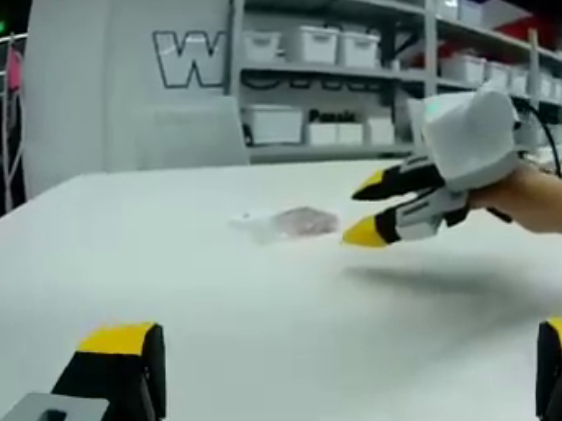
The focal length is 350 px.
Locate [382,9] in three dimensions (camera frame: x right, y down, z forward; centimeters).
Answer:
(75.6, -159.9, 233.5)

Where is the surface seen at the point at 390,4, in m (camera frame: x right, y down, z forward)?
(0.795, -1.592, 2.238)

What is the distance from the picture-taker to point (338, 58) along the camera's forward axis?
2.262 meters

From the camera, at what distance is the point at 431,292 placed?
0.953 feet

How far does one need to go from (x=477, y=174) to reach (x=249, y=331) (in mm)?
211

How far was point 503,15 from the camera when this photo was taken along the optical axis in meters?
3.104

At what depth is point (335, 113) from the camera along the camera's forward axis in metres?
3.039

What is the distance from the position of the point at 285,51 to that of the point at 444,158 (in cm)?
238.5

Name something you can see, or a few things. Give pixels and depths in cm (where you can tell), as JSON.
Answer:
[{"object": "white table", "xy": [310, 356], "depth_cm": 22.2}, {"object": "small clear resealable bag", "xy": [285, 223]}]

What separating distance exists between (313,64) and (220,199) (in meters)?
1.776

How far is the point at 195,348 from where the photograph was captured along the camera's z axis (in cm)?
23.1

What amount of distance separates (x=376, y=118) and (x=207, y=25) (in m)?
1.636

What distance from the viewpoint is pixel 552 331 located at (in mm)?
81

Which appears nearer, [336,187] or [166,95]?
[336,187]

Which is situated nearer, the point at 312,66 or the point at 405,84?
the point at 312,66

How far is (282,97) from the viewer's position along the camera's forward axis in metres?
2.878

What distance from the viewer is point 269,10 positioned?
2511 mm

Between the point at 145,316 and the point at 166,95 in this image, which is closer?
the point at 145,316
